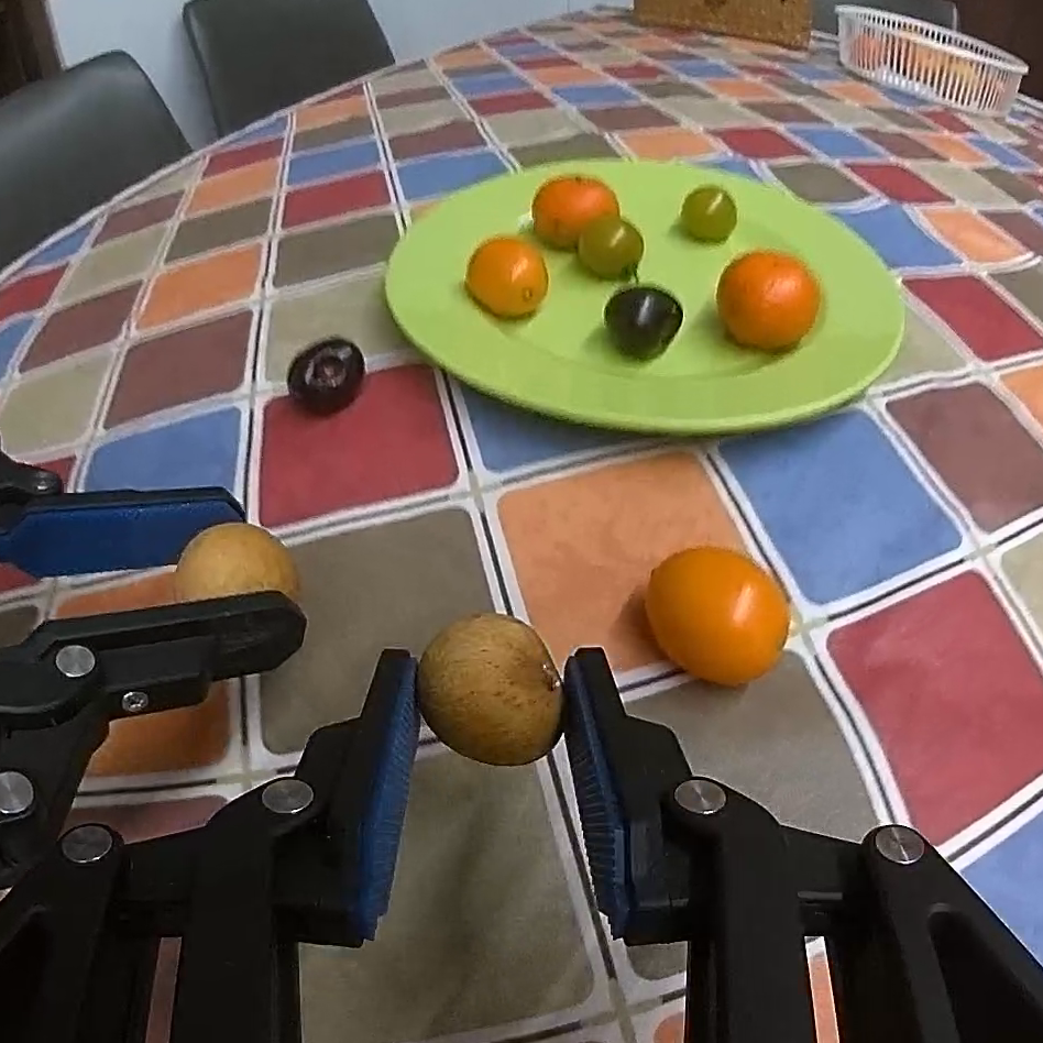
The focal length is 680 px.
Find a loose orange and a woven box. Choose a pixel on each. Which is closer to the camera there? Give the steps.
Loose orange: at (718, 614), depth ≈ 14.9 cm
Woven box: at (721, 3), depth ≈ 71.6 cm
Compare the depths: 14.9 < 71.6
Closer: loose orange
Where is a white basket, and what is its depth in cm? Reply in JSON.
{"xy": [928, 58], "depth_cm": 54.2}
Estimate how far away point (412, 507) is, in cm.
21.1
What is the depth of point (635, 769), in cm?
8.3
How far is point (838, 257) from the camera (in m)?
0.270
